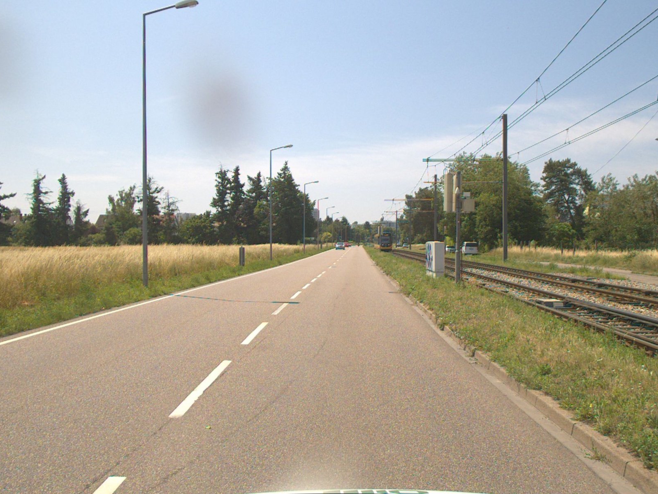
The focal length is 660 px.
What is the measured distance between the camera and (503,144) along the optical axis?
50.1 metres

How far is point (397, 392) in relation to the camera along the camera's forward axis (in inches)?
279

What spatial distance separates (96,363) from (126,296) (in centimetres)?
1021

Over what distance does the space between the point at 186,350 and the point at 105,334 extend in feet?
7.90

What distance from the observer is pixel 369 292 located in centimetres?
2240

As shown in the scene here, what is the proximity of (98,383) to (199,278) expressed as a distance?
58.0 feet

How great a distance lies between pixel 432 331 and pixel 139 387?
6362 mm

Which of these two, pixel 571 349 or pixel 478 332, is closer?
pixel 571 349

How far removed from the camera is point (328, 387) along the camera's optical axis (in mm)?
7234

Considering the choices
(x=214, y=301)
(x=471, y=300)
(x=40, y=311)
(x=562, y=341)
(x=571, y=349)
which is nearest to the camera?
(x=571, y=349)

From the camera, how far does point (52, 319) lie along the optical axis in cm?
1277

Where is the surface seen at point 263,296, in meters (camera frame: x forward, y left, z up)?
(19.80, 1.93, -1.41)

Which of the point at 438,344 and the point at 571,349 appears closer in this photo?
the point at 571,349

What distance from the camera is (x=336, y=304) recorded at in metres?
17.7

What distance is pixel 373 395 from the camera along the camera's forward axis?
6.79 meters

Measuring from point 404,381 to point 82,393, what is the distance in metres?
3.49

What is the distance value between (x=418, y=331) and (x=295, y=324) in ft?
7.81

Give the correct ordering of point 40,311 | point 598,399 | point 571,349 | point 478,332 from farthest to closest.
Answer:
point 40,311 → point 478,332 → point 571,349 → point 598,399

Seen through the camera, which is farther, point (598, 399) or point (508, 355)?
point (508, 355)

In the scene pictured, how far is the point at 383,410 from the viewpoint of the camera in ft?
20.6

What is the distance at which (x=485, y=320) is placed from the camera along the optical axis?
11486 mm

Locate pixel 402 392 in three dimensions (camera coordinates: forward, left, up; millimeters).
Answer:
(7085, -787, -1481)

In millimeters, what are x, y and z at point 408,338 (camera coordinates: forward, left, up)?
(11342, -1352, -1494)
